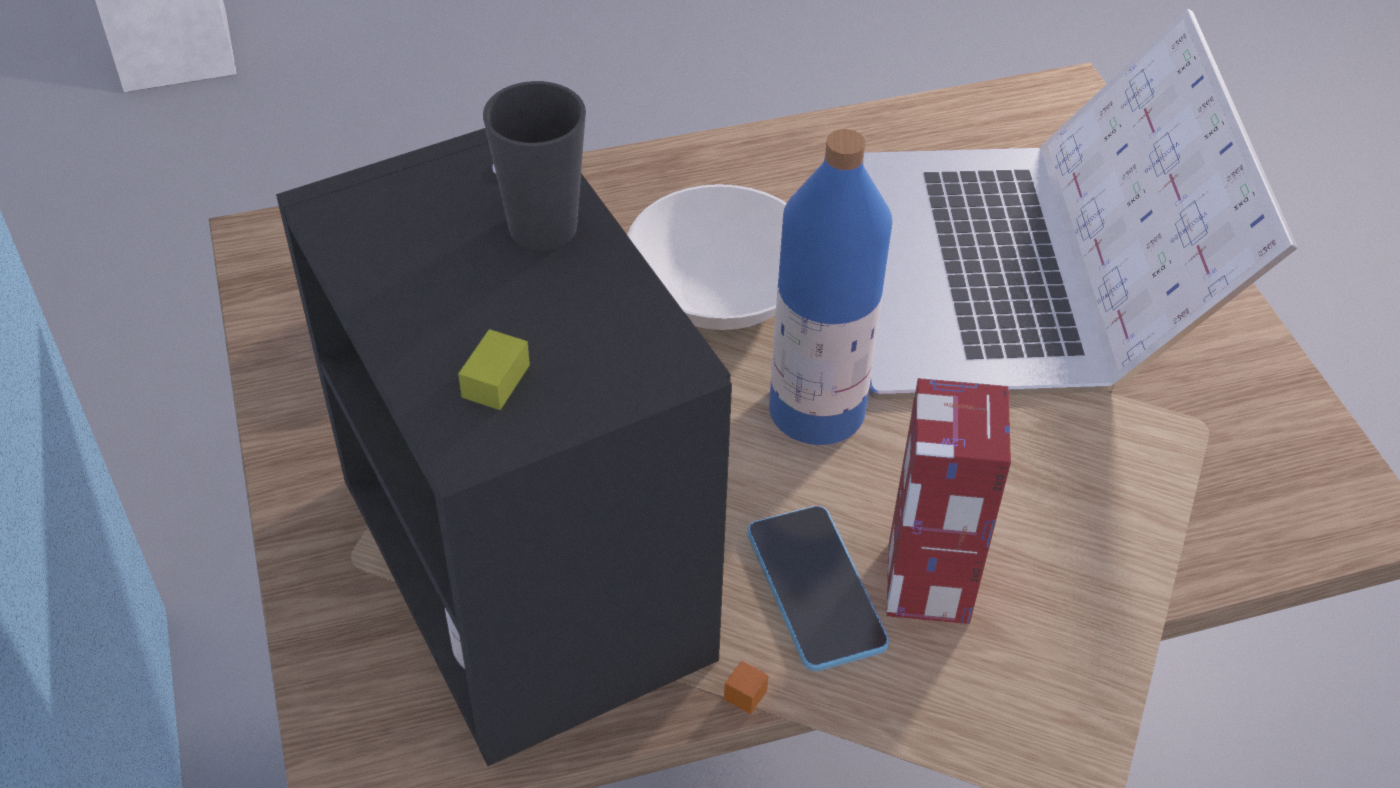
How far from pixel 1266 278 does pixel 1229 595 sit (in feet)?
4.290

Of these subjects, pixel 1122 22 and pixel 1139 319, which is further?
pixel 1122 22

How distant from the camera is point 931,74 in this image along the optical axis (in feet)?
9.335

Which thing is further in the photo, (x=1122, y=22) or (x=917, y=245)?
(x=1122, y=22)

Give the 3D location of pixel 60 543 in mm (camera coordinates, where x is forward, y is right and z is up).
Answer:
(1509, -600, -140)

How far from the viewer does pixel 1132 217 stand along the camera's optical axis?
1533 millimetres

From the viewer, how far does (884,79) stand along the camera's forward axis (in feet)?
9.297

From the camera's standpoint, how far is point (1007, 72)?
285.3 cm

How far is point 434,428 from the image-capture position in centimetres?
100.9

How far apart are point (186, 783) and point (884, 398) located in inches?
39.65

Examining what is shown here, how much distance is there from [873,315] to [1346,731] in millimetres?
1039

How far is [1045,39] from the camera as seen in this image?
2.919 meters

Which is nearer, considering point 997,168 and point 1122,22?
point 997,168

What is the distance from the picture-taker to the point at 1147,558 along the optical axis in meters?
1.359

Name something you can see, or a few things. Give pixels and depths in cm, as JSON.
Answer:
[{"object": "box", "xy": [947, 499], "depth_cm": 119.4}, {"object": "block", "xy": [746, 687], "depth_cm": 124.1}]

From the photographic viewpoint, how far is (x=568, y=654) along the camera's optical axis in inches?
45.92

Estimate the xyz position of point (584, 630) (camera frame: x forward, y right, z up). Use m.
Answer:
(1.155, -0.083, -0.170)

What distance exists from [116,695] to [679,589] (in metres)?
0.744
